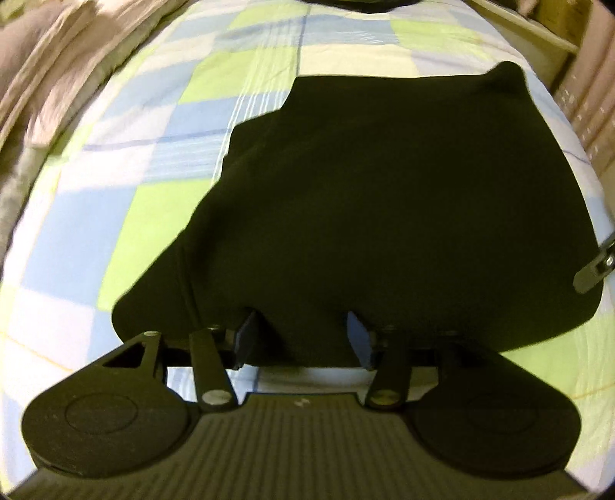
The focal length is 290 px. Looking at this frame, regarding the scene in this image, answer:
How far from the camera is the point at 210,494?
34 mm

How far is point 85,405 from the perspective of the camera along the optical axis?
4.7 cm

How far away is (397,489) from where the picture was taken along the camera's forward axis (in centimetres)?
3.6

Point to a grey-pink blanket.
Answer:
(50, 77)

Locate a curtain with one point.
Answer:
(592, 89)

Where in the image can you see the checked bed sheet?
(161, 127)

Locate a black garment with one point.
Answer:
[384,200]
